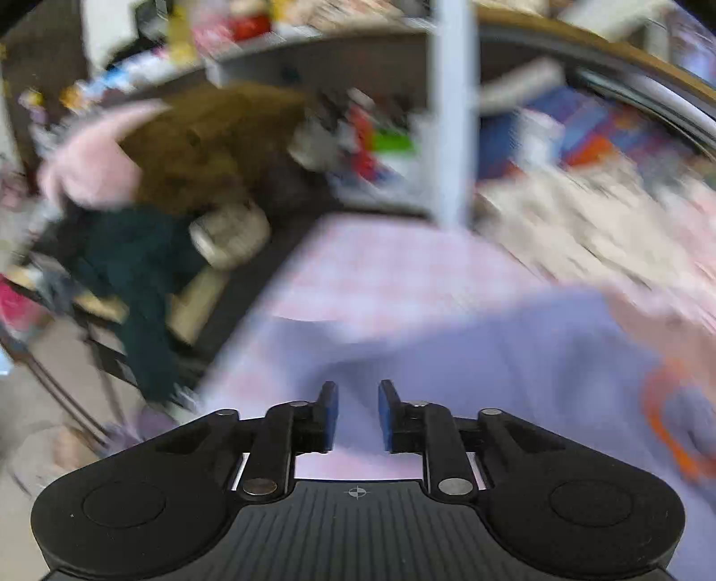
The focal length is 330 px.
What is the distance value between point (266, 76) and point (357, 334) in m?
0.63

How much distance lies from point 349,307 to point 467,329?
0.13 meters

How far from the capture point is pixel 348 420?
0.880 ft

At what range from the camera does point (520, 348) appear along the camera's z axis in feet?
1.01

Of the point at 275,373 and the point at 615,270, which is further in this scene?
the point at 615,270

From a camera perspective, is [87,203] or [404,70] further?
[404,70]

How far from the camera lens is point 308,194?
0.46m

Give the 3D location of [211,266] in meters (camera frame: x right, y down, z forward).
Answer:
(-0.181, -0.053, 0.382)

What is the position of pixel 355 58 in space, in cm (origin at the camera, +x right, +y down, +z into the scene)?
(-0.6, -51.8, 54.8)

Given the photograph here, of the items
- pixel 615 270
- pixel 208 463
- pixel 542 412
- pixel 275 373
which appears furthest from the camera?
pixel 615 270

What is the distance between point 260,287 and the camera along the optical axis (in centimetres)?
37.2

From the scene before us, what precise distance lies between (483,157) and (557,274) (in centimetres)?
22.1

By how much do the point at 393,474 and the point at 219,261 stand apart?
305mm

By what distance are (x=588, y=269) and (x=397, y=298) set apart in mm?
266

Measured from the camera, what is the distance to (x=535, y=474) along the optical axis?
5.9cm

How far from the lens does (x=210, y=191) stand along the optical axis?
34.8 cm

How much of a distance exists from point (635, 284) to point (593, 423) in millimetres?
269

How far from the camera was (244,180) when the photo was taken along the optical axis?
1.206 ft

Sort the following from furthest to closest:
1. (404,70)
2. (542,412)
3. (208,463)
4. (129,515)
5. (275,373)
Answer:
(404,70) → (275,373) → (542,412) → (208,463) → (129,515)

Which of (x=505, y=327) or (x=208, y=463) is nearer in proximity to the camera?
(x=208, y=463)

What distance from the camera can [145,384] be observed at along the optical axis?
327 millimetres

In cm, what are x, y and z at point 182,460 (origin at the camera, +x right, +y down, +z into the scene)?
(-4.0, 3.5, 6.4)

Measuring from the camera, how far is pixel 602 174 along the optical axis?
38.4 centimetres
